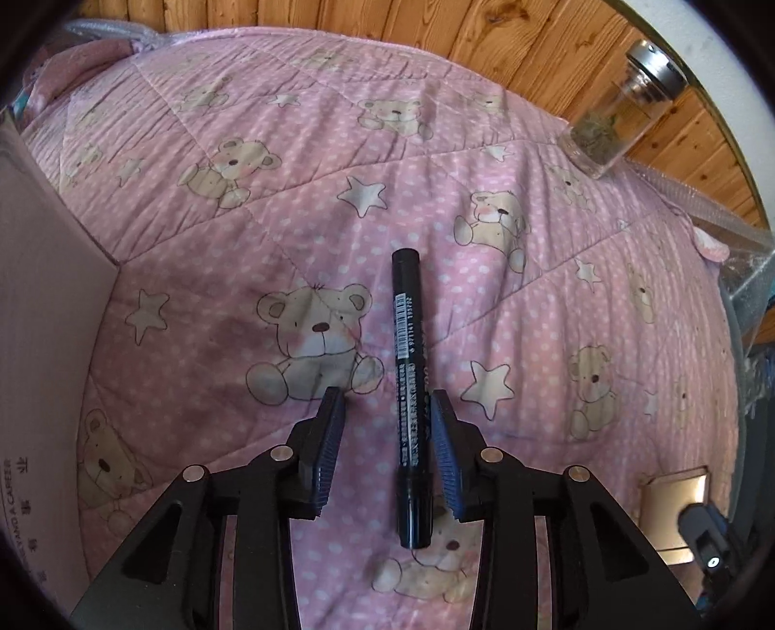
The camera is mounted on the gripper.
Seen from the camera, the black marker lies at a depth of 120mm.
Width-wise, the black marker comes in at 13mm.
